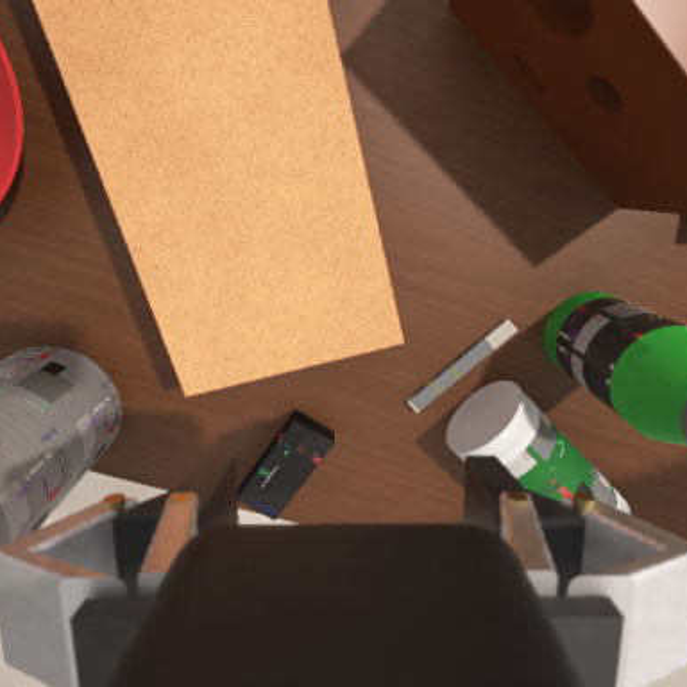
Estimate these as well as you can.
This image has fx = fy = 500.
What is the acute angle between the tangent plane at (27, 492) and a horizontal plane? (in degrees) 90
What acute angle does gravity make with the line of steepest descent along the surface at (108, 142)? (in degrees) 90
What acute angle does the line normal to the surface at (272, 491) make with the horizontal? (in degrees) 90
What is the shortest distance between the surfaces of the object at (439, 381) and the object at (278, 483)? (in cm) 4
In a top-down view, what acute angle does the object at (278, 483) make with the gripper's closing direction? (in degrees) 55
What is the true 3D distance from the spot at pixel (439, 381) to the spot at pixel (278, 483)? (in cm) 10
